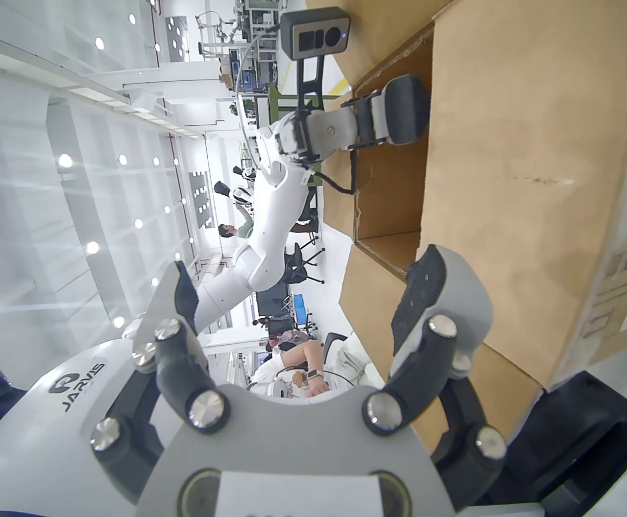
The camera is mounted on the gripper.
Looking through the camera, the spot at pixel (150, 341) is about 7.8 cm away.
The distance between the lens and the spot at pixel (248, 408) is 5.8 cm.
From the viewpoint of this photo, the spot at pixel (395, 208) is 39.4 cm away.
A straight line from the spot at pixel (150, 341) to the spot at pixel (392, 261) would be 27.2 cm long.
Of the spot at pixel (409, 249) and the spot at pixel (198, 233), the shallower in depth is the spot at pixel (409, 249).
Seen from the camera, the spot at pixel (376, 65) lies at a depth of 25.1 cm.
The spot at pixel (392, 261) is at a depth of 29.3 cm.
